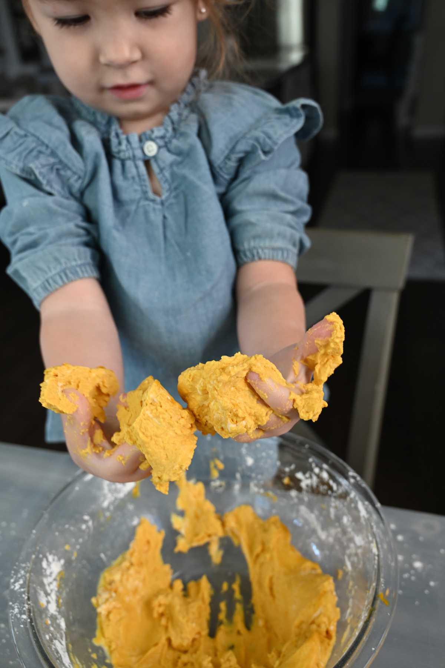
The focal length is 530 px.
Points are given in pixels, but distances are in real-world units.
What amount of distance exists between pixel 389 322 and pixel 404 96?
3.51 meters

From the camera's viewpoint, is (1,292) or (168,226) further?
(1,292)

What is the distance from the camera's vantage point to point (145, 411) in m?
0.37

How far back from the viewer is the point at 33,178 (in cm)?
60

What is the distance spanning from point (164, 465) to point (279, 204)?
1.22ft

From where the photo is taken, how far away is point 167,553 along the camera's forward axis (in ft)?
1.88

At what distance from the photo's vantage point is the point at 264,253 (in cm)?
61

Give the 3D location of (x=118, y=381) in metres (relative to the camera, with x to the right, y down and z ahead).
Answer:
(-0.10, 0.04, 0.50)

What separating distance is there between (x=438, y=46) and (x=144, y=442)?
3832 millimetres

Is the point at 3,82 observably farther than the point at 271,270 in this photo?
Yes

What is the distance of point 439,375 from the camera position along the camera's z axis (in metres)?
1.59

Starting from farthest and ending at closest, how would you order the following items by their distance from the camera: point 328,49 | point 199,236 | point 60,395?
point 328,49, point 199,236, point 60,395

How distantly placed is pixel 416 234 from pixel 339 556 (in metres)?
2.19

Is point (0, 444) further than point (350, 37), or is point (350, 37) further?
point (350, 37)

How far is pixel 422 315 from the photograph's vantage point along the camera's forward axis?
1870 mm

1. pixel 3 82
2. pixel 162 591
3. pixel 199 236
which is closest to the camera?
pixel 162 591

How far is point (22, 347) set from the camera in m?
1.83

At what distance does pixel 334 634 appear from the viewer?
0.45 meters

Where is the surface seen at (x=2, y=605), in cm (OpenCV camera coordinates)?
(-21, 26, 50)

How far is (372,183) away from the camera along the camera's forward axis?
116 inches

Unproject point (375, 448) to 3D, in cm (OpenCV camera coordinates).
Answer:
(32, 24, 110)

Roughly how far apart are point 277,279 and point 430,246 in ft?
6.36

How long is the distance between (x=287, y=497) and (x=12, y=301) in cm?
178
